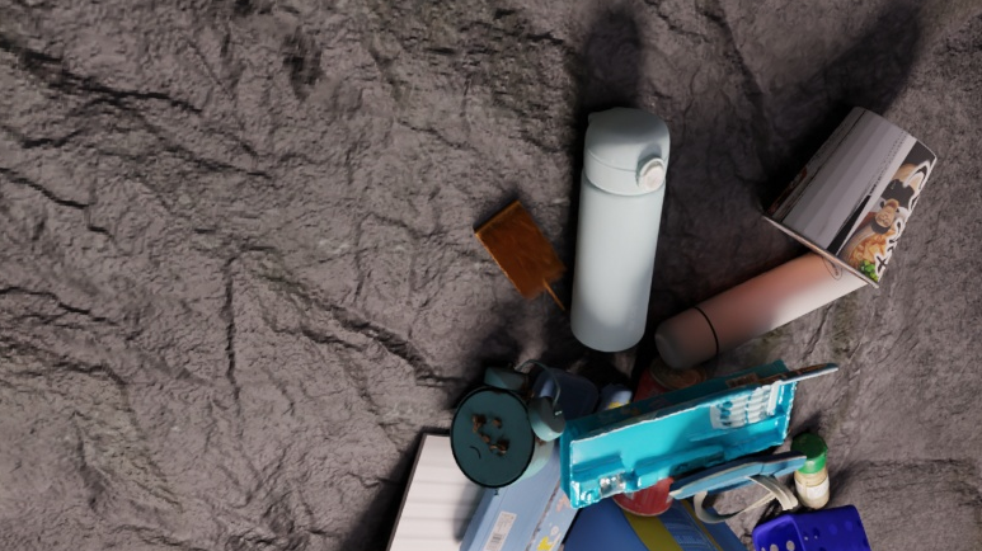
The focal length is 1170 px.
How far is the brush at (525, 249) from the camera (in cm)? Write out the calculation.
Edge pixels: (493, 214), (566, 310)
Actual size across the line of sight ≈ 9.9 cm
Size in pixels = √((566 − 493)² + (310 − 214)²) = 121 px
Depth = focal length × actual size / size in pixels = 1170 × 9.9 / 121 = 95.7 cm
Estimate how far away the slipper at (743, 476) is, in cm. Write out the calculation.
Edge pixels: (669, 490), (805, 464)
Actual size across the line of sight ≈ 14.3 cm
Size in pixels = √((805 − 669)² + (490 − 464)²) = 138 px
Depth = focal length × actual size / size in pixels = 1170 × 14.3 / 138 = 121.2 cm
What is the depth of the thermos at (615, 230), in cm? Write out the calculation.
Edge pixels: (630, 107), (606, 353)
Actual size across the line of sight ≈ 19.8 cm
Size in pixels = √((630 − 606)² + (353 − 107)²) = 247 px
Depth = focal length × actual size / size in pixels = 1170 × 19.8 / 247 = 93.8 cm
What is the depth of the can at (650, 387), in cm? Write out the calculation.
Edge pixels: (673, 368), (634, 515)
Actual size across the line of sight ≈ 15.0 cm
Size in pixels = √((673 − 634)² + (515 − 368)²) = 152 px
Depth = focal length × actual size / size in pixels = 1170 × 15.0 / 152 = 115.5 cm
